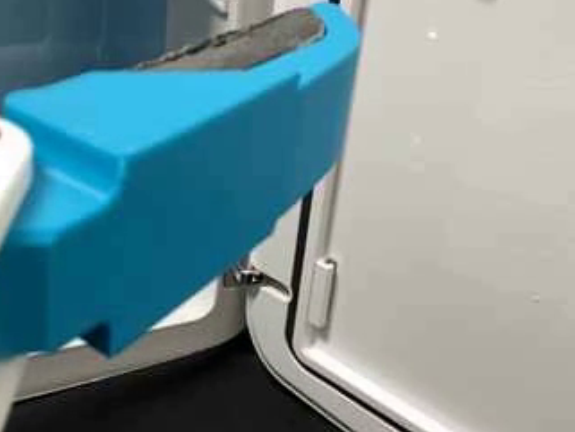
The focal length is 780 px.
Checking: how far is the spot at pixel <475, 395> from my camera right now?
31.9 cm
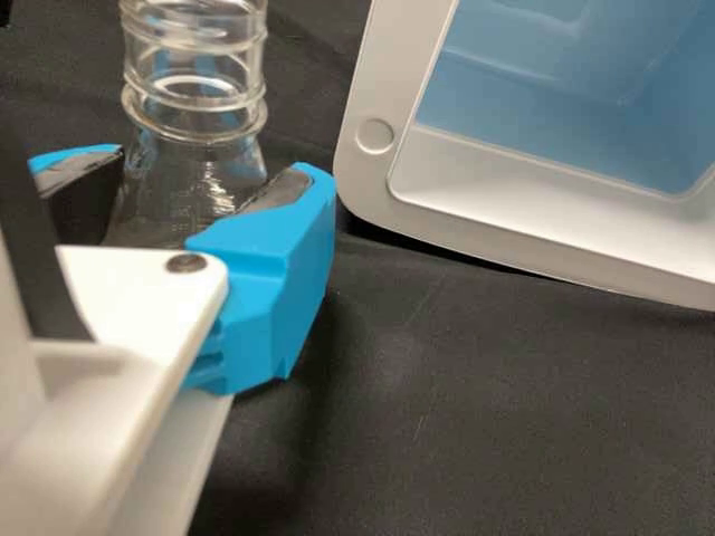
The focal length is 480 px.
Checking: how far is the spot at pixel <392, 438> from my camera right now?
19.1 cm
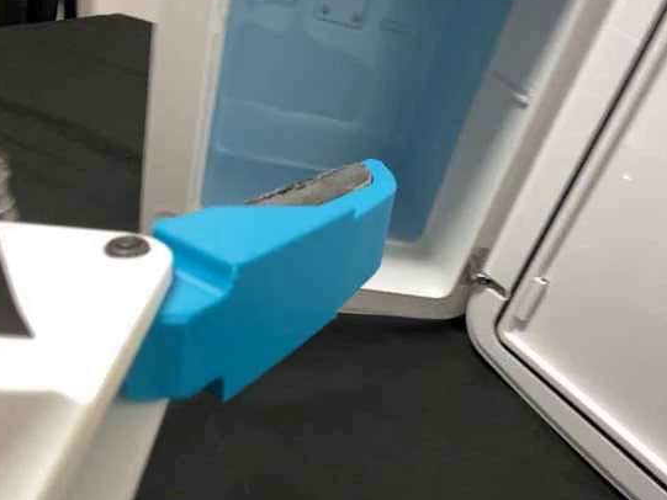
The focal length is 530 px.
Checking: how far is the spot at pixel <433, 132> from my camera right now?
49.5 cm
